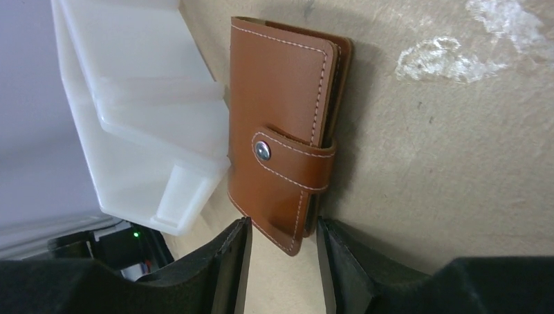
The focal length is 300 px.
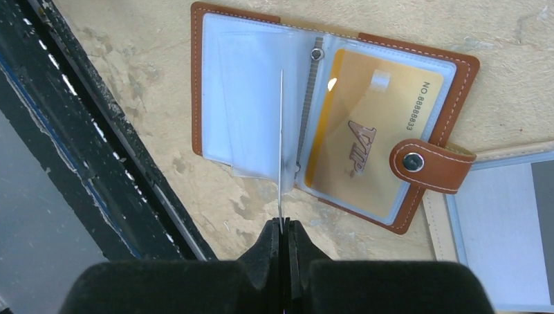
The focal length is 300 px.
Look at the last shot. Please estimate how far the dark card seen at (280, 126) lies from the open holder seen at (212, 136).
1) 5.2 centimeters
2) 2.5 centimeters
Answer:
1
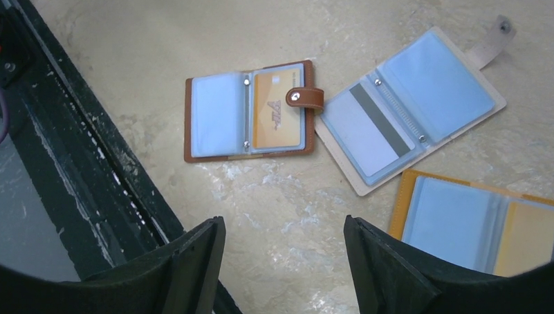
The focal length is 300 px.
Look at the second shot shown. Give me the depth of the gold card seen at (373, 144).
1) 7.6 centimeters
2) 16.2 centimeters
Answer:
2
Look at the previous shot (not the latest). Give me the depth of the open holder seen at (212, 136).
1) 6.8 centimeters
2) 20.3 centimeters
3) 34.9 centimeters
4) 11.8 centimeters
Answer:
2
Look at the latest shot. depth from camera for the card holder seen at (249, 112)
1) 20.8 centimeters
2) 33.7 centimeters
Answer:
2
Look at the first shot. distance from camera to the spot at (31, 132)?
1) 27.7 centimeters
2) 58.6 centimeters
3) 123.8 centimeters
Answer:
2
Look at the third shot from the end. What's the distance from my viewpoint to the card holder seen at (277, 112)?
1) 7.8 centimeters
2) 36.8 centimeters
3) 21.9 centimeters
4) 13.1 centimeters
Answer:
4
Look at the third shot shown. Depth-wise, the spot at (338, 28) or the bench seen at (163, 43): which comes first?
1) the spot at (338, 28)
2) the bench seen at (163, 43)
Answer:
1
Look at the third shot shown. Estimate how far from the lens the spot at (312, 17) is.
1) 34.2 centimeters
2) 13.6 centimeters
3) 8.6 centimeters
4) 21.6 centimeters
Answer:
1
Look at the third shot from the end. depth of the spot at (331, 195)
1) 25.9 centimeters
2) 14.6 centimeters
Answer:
2
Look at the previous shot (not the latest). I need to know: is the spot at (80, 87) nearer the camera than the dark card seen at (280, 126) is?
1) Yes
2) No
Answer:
2
